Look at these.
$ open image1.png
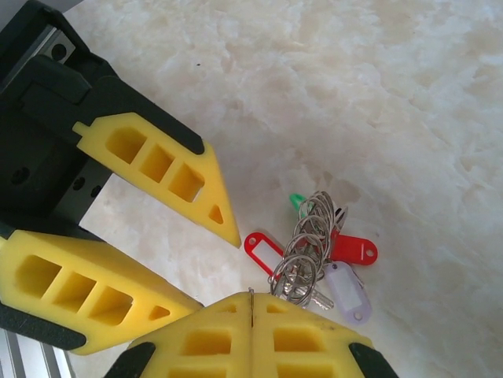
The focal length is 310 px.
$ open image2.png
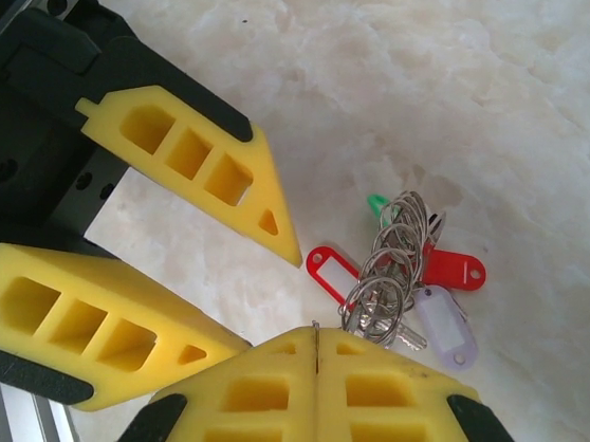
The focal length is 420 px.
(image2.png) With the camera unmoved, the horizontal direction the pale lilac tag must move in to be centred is left.
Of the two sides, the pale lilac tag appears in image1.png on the right.
